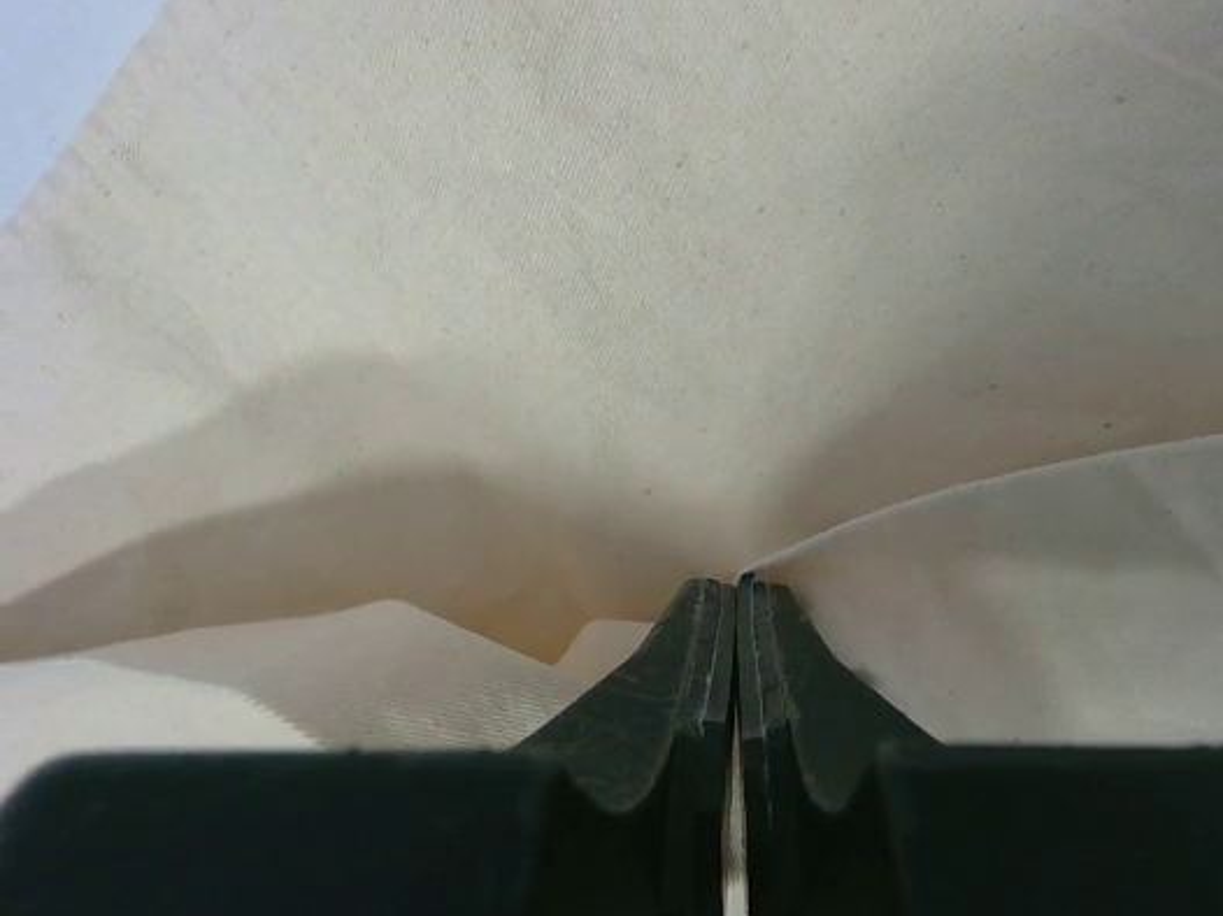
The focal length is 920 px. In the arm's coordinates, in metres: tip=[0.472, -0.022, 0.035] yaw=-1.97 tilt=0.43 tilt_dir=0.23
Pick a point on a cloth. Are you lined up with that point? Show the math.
Cloth: at (489, 280)
Going straight down, the gripper lands at: (755, 517)
Error right in the picture ≈ -0.048 m
Error up in the picture ≈ 0.041 m
Picture right, in the arm's axes = (cos(yaw), sin(yaw)) = (cos(-1.97), sin(-1.97)) = (-0.389, -0.921)
Picture up, in the arm's axes = (-sin(yaw), cos(yaw)) = (0.921, -0.389)
Move = error right · picture right + error up · picture up = -0.048 · (-0.389, -0.921) + 0.041 · (0.921, -0.389) = (0.056, 0.028) m
New position = tip + move = (0.472, -0.022) + (0.056, 0.028) = (0.528, 0.006) m
Length of the move = √(0.056² + 0.028²) = 0.063 m
Lined up (within 0.02 m)? 0.063 ≥ 0.02, so no
